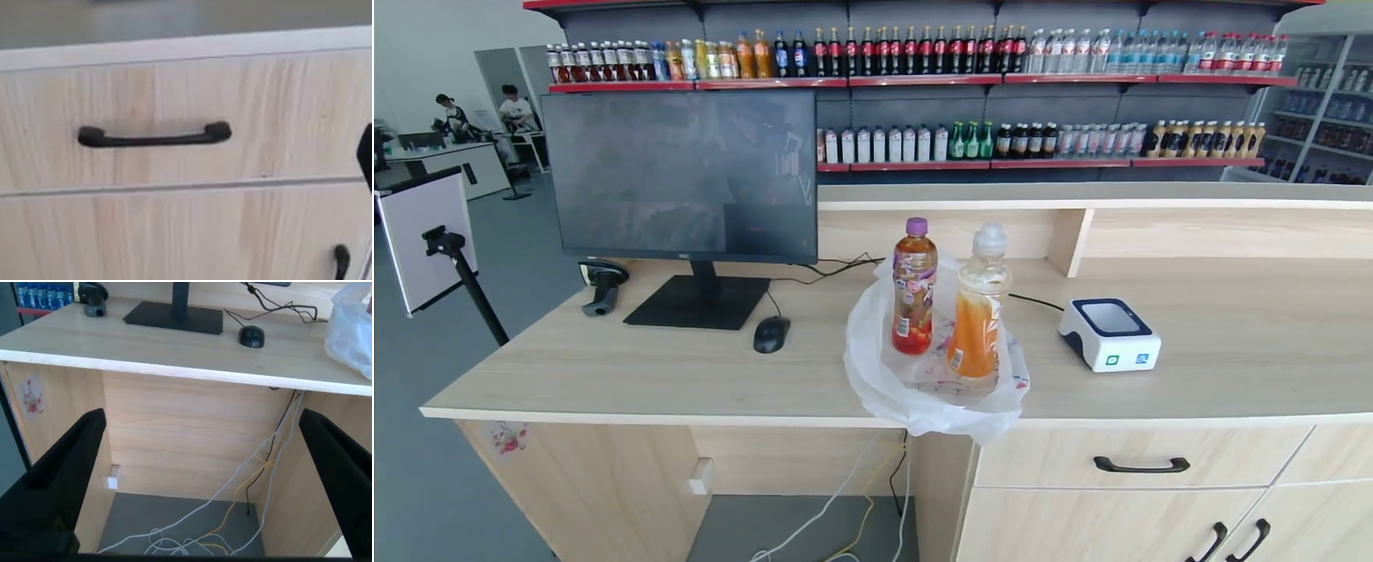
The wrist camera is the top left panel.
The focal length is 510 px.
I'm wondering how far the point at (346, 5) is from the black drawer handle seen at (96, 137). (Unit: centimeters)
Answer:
21.5 cm
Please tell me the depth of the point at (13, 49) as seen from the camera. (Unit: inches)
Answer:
14.1 in
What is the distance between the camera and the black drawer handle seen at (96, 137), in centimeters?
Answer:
40.9 cm
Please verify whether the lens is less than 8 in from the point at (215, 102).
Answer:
No
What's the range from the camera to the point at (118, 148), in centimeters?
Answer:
42.6 cm
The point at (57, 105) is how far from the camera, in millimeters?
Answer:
396 mm
